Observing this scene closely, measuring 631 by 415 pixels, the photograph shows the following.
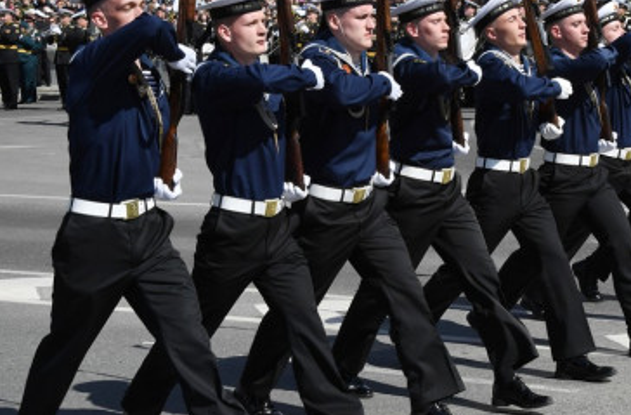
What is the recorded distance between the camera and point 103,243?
578 cm

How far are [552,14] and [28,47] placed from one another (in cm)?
2306

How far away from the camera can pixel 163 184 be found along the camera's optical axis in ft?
19.6

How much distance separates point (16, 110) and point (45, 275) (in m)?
18.1

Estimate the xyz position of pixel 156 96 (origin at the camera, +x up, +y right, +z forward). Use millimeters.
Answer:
(427, -609, 5866)

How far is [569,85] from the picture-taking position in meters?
7.29

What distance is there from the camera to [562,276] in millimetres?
7385

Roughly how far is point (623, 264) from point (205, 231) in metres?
2.66

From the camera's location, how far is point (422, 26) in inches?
276

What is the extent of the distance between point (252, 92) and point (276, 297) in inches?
34.2

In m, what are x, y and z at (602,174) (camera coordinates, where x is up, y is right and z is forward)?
(0.18, 1.53, 8.00)

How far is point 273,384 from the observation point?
693 centimetres

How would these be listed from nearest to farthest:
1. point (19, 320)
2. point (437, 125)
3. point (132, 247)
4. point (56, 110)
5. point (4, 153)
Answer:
point (132, 247) < point (437, 125) < point (19, 320) < point (4, 153) < point (56, 110)

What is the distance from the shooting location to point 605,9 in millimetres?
8627

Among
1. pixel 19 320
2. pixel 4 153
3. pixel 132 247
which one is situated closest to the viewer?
pixel 132 247

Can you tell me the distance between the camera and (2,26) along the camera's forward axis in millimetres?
28860

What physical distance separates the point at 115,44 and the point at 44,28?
27302mm

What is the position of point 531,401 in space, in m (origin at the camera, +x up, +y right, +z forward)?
(-0.91, 1.01, 7.02)

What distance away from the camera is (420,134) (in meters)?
7.00

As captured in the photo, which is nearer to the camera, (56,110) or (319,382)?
(319,382)

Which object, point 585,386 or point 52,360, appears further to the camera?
point 585,386

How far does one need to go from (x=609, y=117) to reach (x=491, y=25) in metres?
1.32

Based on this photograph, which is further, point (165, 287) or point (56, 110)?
point (56, 110)
